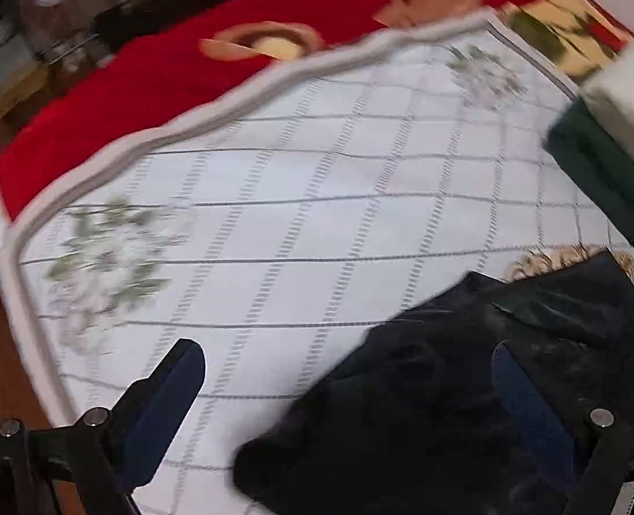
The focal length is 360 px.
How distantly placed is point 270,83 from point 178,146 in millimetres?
128

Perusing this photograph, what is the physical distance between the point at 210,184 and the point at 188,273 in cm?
9.0

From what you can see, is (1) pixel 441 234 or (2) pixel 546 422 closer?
(2) pixel 546 422

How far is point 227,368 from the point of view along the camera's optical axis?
0.26m

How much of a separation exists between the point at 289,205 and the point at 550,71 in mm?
486

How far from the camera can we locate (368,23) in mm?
435

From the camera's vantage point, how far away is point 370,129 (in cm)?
35.8

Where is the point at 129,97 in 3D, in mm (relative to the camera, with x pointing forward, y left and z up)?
(361, 233, 189)

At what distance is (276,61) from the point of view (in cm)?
38.5

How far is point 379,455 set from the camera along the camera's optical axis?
222mm

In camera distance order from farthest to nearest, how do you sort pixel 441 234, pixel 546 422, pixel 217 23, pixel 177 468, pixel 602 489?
pixel 217 23, pixel 441 234, pixel 177 468, pixel 546 422, pixel 602 489

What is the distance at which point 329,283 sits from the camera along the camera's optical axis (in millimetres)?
295

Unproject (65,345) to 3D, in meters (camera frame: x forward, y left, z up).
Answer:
(0.267, 0.238, -0.085)

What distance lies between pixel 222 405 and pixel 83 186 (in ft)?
0.85

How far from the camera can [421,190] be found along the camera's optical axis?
32.8 centimetres

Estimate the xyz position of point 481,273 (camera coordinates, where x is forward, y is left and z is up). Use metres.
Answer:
(0.297, -0.147, -0.016)

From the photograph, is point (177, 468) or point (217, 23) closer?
point (177, 468)

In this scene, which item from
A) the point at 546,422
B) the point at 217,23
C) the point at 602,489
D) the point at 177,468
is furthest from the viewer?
the point at 217,23

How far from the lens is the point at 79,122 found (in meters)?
0.34

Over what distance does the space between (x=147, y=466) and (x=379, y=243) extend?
26.5cm

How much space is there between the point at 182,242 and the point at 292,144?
144 millimetres

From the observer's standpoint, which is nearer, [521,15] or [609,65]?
[609,65]

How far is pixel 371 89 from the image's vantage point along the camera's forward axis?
38.1 centimetres
